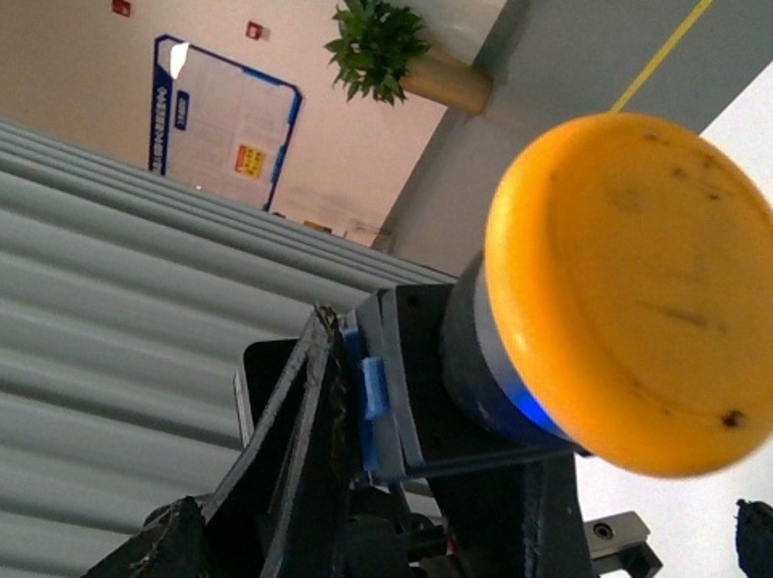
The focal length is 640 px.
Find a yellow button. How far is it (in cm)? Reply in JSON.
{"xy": [645, 283], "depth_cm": 5.9}
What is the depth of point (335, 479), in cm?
11.1
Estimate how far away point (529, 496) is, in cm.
13.0
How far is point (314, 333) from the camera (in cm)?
11.6
